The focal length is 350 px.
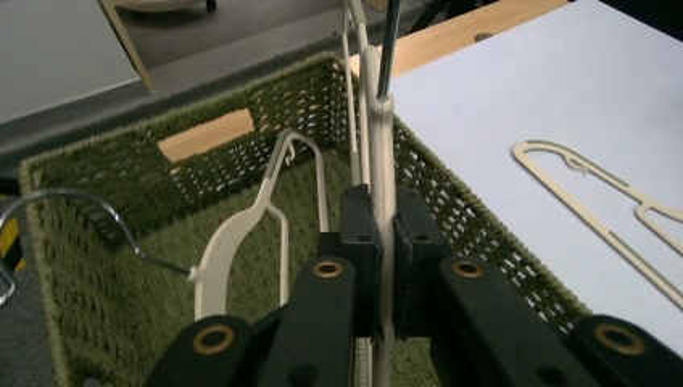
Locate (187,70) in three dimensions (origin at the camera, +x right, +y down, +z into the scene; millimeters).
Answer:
(-631, -506, 1425)

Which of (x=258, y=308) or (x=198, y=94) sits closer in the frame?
(x=258, y=308)

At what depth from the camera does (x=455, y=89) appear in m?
0.489

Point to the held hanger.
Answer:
[384, 153]

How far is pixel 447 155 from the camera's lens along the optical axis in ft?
1.373

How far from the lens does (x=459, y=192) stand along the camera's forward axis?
0.247m

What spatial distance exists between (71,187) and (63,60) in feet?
3.833

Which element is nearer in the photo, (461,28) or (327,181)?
(327,181)

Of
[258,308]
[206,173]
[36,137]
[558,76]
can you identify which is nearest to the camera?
[258,308]

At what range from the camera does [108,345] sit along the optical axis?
23.0cm

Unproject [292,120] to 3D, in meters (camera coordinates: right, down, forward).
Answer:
(-0.050, -0.075, 0.356)

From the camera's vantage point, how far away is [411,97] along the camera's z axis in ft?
1.560

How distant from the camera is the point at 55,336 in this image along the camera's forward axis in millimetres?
180

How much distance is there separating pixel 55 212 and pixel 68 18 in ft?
3.757

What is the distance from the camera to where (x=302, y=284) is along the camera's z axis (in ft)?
0.223

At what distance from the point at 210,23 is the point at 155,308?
166.1 centimetres

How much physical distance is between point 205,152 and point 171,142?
0.128 metres

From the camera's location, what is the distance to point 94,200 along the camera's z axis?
0.285m
